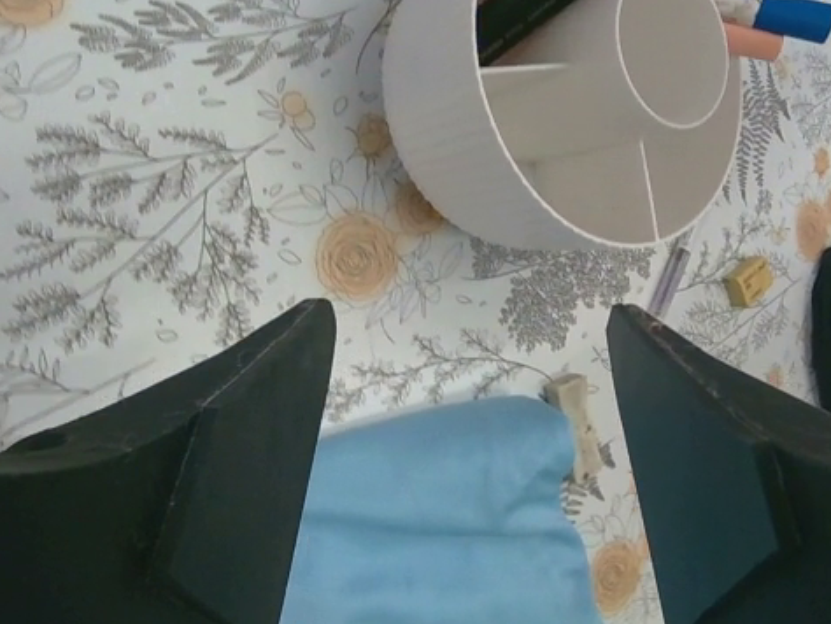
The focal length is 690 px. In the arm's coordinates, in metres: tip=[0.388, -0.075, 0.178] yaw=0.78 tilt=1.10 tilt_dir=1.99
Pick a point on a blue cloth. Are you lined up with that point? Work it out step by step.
Blue cloth: pixel (440, 542)
Going straight down, the gripper lands at: (252, 311)
Offset right in the image: about 0.082 m
Offset up in the image: about -0.101 m
Image right, in the arm's axes = (cos(yaw), sin(yaw)) = (cos(0.78), sin(0.78)) = (0.711, 0.703)
Image up, in the arm's axes = (-sin(yaw), cos(yaw)) = (-0.703, 0.711)
Move = offset right * image right + offset up * image up = 0.082 * (0.711, 0.703) + (-0.101) * (-0.703, 0.711) = (0.129, -0.014) m
Target = tip + move = (0.388, -0.075) + (0.129, -0.014) = (0.517, -0.089) m
Distance to move = sqrt(0.129^2 + (-0.014)^2) = 0.130 m
Lined up (within 0.02 m)? 0.130 >= 0.02, so no
